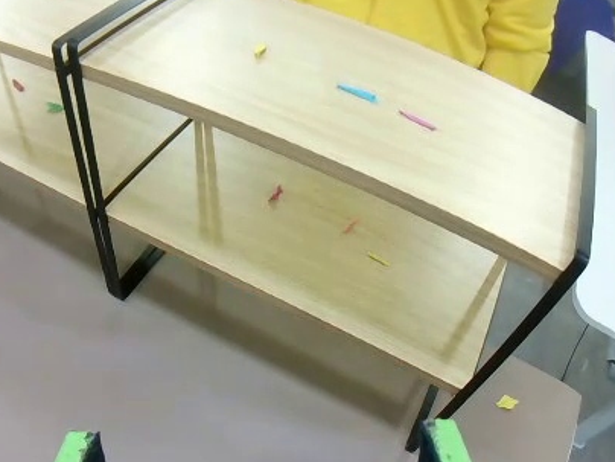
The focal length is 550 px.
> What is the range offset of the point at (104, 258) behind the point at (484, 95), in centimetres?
13.7 cm
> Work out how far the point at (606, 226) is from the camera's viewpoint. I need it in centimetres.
93.5 cm
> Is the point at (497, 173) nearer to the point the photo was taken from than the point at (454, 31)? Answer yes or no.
yes
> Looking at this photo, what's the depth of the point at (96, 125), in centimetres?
62.5 cm
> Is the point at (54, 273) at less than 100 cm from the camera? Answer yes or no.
yes
